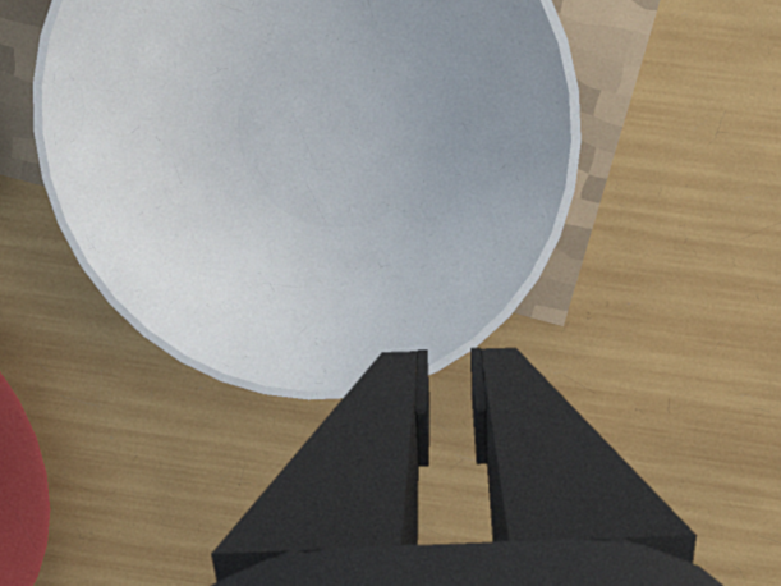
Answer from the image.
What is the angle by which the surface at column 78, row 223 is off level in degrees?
70
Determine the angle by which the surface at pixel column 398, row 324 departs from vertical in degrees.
41
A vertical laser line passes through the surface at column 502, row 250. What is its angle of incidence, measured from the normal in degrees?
52
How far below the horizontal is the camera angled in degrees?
73
